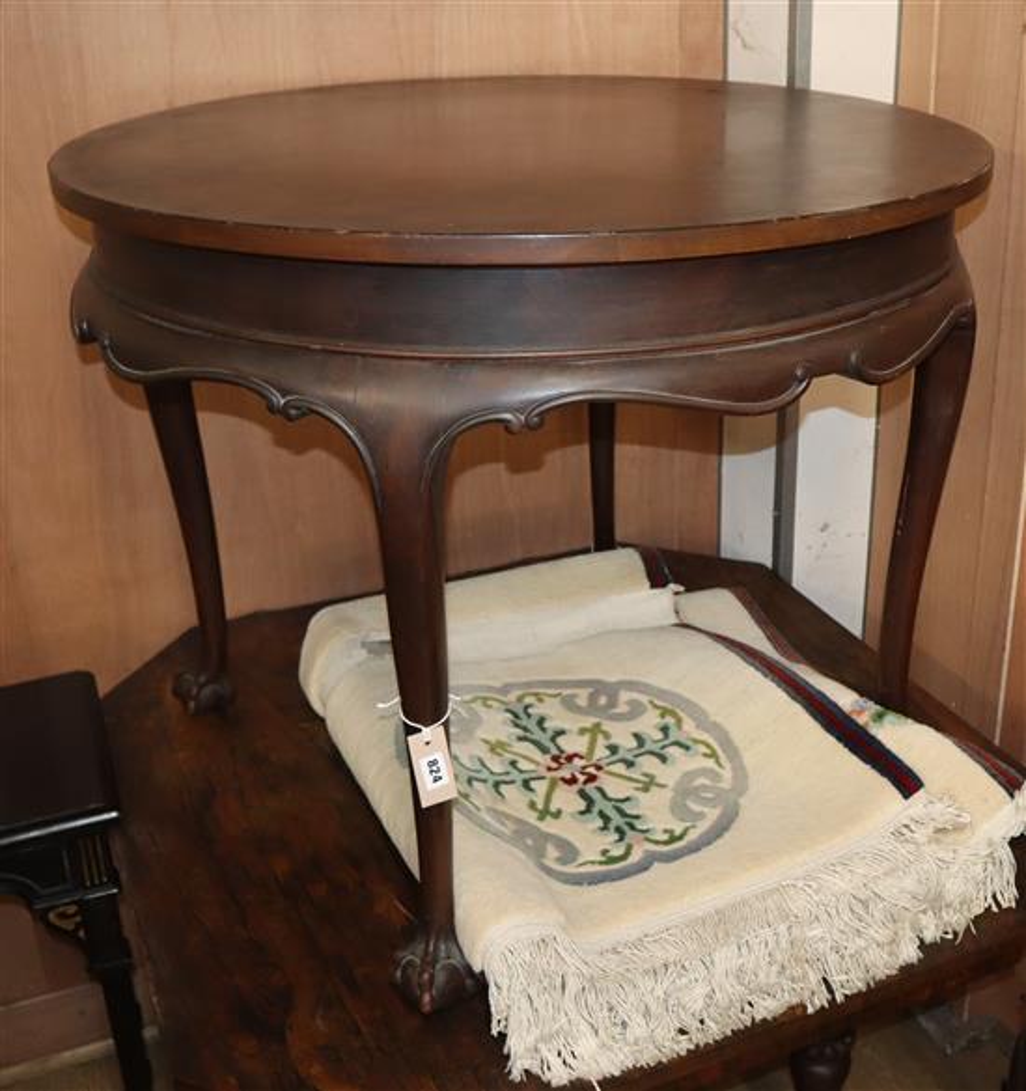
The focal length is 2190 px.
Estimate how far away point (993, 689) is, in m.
2.109
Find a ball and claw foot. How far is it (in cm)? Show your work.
Location: (433, 972)
Edge pixels: (407, 944), (461, 998)
Size in the image = √((461 − 407)² + (998 − 944)²) = 76 px
Real size ≈ 6.1 cm
Distance = focal length × real size / size in the image = 2190 × 6.1 / 76 = 175.8 cm
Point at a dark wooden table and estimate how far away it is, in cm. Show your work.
Location: (521, 303)
Edge pixels: (88, 340), (961, 265)
Size in the image = √((961 − 88)² + (340 − 265)²) = 876 px
Real size ≈ 64.0 cm
Distance = focal length × real size / size in the image = 2190 × 64.0 / 876 = 160.0 cm
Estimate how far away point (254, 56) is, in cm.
210.4
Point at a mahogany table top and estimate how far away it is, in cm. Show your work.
Location: (521, 174)
Edge pixels: (51, 174), (991, 159)
Size in the image = √((991 − 51)² + (174 − 159)²) = 940 px
Real size ≈ 72.0 cm
Distance = focal length × real size / size in the image = 2190 × 72.0 / 940 = 167.7 cm
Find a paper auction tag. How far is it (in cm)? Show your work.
Location: (431, 767)
Edge pixels: (426, 730), (439, 802)
Size in the image = √((439 − 426)² + (802 − 730)²) = 73 px
Real size ≈ 5.6 cm
Distance = focal length × real size / size in the image = 2190 × 5.6 / 73 = 168.0 cm
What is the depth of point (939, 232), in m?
1.676
